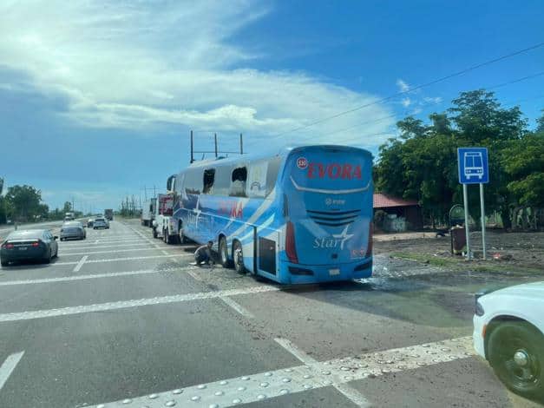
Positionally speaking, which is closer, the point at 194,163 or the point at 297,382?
the point at 297,382

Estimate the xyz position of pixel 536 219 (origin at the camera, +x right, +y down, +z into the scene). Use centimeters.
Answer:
(1771, 102, 3005)

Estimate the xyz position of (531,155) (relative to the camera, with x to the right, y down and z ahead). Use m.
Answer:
(15.69, -2.91, 27.14)

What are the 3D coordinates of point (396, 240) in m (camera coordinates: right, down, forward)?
(6.67, 1.94, 24.13)

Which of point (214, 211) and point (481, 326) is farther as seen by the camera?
point (214, 211)

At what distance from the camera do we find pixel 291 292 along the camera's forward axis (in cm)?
1023

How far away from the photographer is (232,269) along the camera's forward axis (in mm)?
13696

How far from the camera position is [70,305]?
9.11m

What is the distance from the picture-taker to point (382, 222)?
1295 inches

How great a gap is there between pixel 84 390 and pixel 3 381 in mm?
1041

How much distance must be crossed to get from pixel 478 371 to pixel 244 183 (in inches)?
328

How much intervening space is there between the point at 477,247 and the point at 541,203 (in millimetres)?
12655

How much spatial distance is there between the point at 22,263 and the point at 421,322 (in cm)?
1631

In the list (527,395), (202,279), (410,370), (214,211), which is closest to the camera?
(527,395)

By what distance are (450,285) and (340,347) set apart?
221 inches

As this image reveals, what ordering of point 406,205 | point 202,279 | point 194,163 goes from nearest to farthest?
point 202,279, point 194,163, point 406,205

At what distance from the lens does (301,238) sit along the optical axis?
984cm

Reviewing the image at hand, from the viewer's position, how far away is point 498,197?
3070 centimetres

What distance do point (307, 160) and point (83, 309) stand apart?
548cm

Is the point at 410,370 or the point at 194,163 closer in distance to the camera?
the point at 410,370

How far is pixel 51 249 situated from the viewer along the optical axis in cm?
1831

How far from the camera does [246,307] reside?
8.59 meters

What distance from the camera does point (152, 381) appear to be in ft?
16.0
